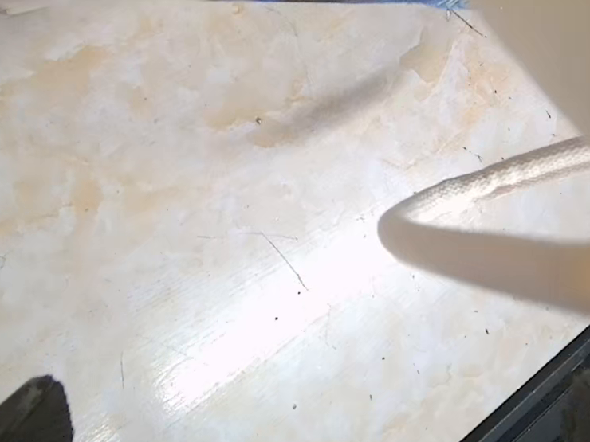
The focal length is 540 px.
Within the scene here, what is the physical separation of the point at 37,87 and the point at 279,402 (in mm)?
199

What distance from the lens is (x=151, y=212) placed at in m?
0.275

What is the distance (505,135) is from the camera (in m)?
0.347

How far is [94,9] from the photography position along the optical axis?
250mm

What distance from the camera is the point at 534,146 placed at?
35.6cm

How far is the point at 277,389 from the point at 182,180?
4.73 inches

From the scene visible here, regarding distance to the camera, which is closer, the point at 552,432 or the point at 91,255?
the point at 91,255

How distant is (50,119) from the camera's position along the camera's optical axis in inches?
9.93

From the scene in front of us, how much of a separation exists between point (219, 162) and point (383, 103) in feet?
0.341

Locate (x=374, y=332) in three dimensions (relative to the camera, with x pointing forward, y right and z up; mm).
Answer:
(331, 47, -57)

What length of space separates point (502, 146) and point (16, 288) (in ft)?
0.947

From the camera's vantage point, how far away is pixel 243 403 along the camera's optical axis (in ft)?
1.012

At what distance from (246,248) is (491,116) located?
0.584ft

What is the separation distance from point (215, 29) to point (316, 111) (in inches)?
2.78

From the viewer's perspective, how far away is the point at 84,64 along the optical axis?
0.253m

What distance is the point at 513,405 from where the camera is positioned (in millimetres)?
381

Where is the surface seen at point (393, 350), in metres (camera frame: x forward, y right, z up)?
(0.338, 0.059, -0.068)

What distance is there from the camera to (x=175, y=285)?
28.6 centimetres

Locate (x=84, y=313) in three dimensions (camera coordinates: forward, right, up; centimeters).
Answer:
(27.2, -10.1, -3.8)
